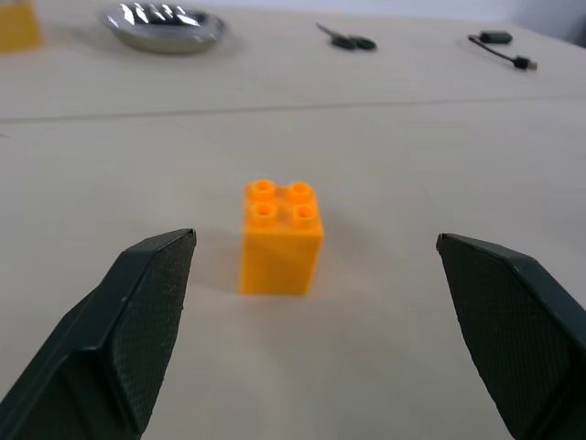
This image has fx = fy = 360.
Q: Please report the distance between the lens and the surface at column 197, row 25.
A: 441 mm
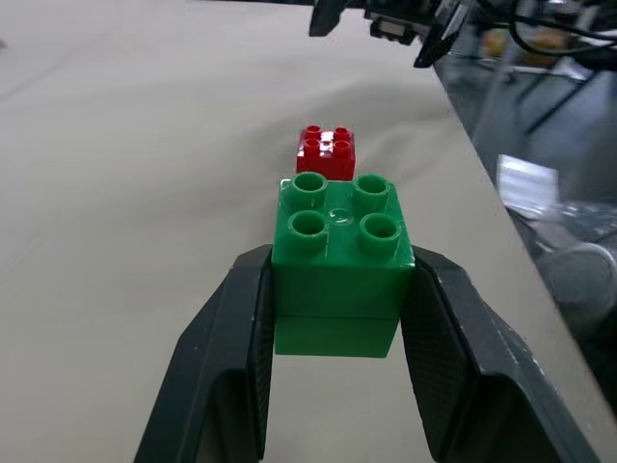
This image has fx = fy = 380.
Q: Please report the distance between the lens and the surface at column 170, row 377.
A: 61 mm
